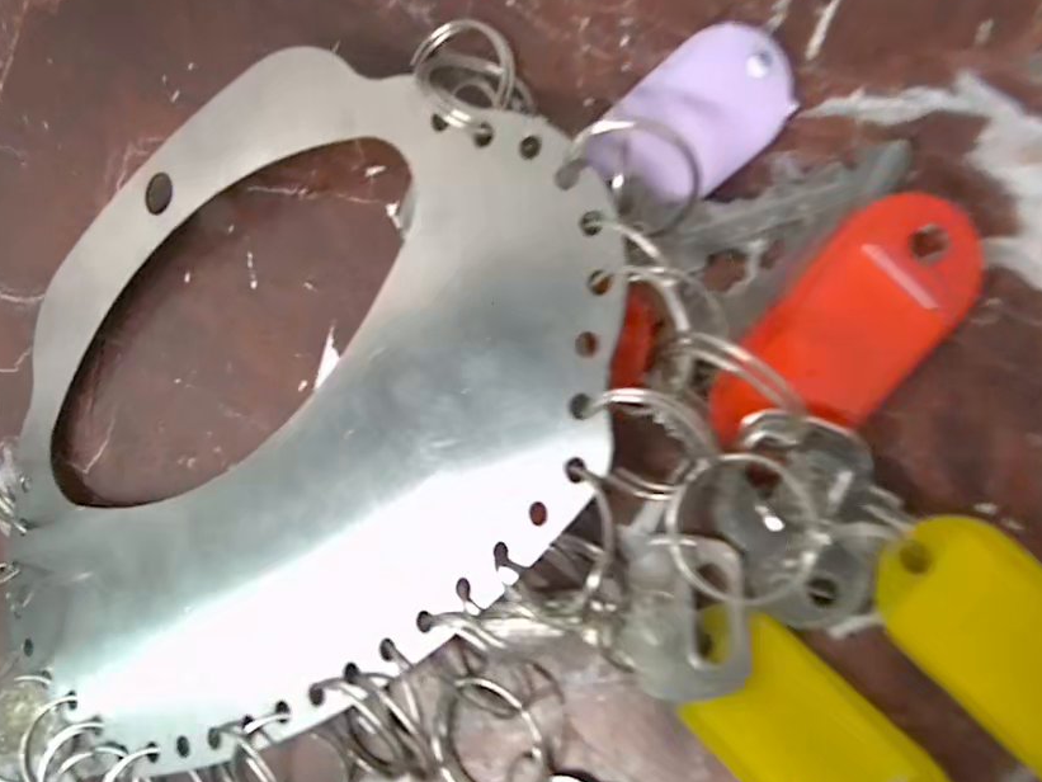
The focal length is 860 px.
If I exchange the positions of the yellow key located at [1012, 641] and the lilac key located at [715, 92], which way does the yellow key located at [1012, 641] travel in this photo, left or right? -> left
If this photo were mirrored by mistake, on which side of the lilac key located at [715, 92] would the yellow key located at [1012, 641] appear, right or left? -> left
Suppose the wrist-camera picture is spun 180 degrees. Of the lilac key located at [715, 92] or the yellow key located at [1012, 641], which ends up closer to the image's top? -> the yellow key
